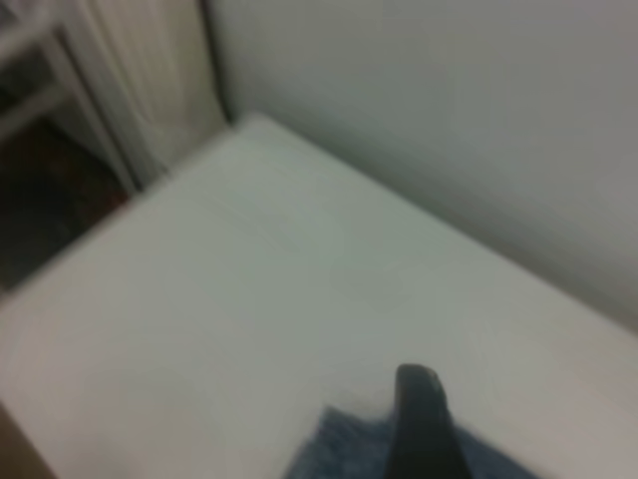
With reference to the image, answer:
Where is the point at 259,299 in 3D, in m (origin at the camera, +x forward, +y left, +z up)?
(0.885, 0.080, -0.080)

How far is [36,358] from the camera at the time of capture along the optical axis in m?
0.885

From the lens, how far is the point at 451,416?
0.725 m

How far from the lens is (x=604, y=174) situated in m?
0.696

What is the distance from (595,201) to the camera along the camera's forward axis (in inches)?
28.84

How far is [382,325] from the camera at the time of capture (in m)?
0.824

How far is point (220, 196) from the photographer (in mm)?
1039

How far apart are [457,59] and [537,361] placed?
1.261 feet

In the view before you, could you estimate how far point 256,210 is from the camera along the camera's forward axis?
100.6cm

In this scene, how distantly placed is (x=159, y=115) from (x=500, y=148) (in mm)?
660

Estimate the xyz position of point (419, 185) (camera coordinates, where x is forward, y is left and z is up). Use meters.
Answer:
(0.975, -0.167, 0.096)

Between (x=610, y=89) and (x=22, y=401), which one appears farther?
(x=22, y=401)

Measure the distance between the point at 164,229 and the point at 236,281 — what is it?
18.1cm

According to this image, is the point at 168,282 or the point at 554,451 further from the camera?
the point at 168,282

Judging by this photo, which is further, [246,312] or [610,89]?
[246,312]

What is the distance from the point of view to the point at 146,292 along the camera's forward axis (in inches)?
36.51

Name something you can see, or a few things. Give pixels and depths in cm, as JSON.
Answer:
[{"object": "pants", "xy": [333, 449], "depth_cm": 72.1}]

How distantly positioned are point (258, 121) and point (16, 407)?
2.079 feet
